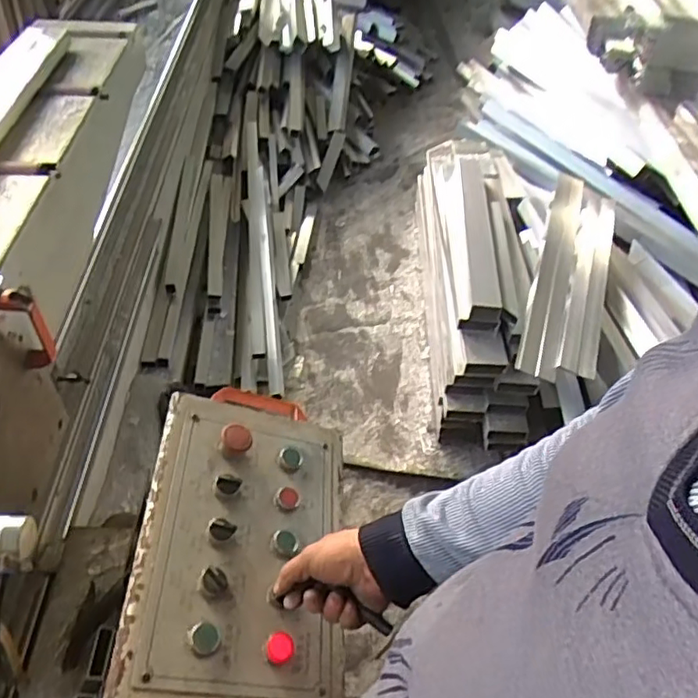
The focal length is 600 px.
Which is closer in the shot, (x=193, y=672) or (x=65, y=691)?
(x=193, y=672)

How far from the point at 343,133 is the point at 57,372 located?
1.804 m

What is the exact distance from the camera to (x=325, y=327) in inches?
75.24

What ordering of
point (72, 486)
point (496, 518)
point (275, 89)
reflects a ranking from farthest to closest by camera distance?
point (275, 89) → point (72, 486) → point (496, 518)

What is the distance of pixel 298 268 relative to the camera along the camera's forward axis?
2.067 metres

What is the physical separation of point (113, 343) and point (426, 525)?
38.39 inches

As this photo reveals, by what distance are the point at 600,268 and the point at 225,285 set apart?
105.2 cm

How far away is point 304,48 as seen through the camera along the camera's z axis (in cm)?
264.7

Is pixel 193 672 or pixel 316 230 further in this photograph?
pixel 316 230

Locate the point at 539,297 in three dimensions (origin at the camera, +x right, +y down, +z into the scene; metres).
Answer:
(0.458, -0.123, 1.440)

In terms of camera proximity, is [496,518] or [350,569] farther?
[350,569]

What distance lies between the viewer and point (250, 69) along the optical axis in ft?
8.303

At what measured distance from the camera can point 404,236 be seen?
2.245 m

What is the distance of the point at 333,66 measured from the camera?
2654 millimetres

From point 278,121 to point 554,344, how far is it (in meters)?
1.667

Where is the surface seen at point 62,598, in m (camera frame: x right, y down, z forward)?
(-0.448, 0.389, 0.937)

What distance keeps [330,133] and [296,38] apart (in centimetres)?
50.1

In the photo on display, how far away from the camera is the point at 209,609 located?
59.8 centimetres

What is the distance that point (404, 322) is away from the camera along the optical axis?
192.7cm

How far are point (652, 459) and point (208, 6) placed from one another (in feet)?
8.959

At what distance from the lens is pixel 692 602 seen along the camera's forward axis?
0.170 meters

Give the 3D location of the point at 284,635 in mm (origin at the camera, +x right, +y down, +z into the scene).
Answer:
(-65, 288, 603)

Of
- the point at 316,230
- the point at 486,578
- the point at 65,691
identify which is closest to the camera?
the point at 486,578
